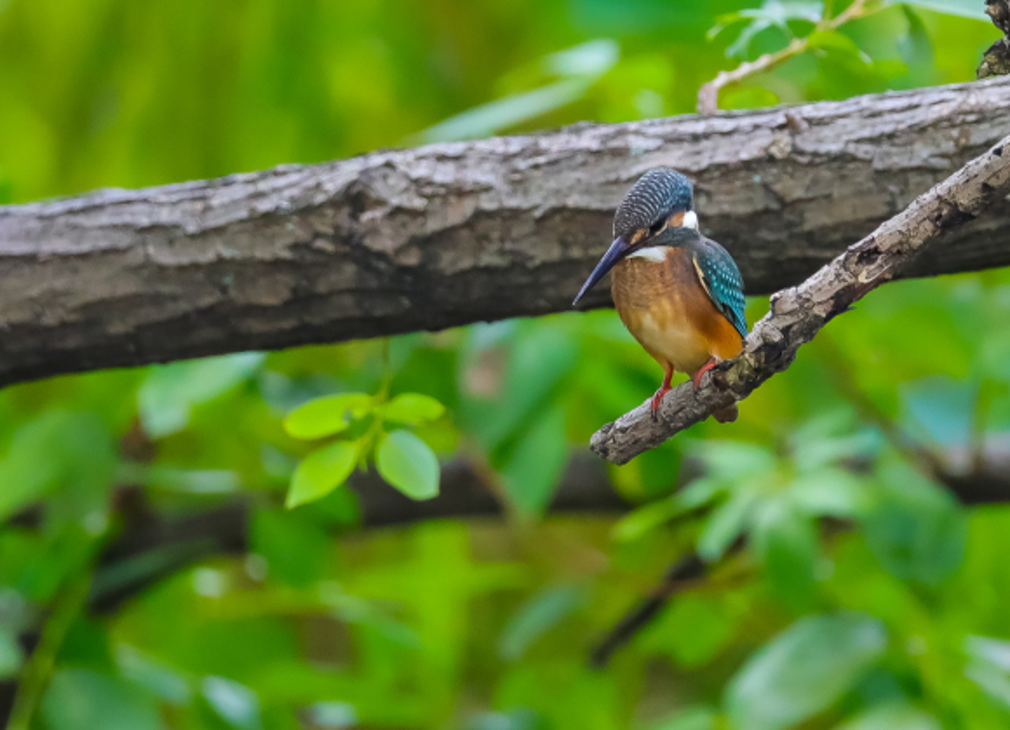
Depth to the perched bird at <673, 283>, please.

about 0.68 m

